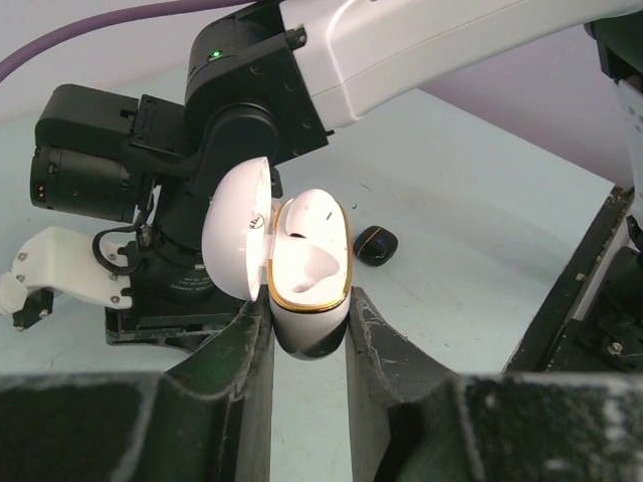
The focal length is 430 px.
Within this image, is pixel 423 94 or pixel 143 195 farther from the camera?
pixel 423 94

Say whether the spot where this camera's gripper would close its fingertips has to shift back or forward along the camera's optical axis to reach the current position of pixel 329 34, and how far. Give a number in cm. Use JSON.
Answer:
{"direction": "forward", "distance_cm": 4.4}

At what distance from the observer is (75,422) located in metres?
0.032

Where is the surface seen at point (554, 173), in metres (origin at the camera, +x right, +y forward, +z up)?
(0.368, 0.678, 0.107)

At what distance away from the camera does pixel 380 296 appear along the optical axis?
473 mm

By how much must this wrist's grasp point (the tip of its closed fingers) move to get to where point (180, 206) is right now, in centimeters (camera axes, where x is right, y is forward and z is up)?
(-7.8, 9.6, 3.8)

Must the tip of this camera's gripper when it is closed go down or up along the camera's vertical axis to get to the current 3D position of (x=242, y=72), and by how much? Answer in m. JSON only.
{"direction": "up", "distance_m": 0.094}

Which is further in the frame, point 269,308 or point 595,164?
point 595,164

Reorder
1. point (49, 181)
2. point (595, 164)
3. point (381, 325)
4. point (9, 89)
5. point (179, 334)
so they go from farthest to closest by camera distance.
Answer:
point (595, 164) → point (9, 89) → point (179, 334) → point (49, 181) → point (381, 325)

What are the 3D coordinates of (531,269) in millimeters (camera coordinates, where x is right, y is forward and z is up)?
(259, 529, -35)

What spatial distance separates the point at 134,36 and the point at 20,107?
0.204m

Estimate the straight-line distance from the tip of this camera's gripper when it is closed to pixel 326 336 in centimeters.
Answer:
3.5

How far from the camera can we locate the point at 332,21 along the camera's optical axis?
0.636 ft

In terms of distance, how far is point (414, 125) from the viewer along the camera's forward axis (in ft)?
2.392

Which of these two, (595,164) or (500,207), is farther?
(595,164)

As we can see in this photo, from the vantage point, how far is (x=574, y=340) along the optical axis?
1.502ft

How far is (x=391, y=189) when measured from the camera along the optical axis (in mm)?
604

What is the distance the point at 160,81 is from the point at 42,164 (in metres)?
0.578

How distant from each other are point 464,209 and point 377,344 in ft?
1.765

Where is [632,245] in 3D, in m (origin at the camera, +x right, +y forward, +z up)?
(0.419, 0.576, -0.006)

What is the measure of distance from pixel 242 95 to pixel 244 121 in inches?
0.50

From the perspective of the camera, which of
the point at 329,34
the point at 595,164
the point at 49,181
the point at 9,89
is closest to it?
the point at 329,34

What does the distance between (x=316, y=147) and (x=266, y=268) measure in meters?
0.121

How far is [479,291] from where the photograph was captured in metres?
0.494

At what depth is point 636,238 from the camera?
0.432 metres

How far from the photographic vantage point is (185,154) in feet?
0.729

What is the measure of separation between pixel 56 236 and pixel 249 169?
0.671 ft
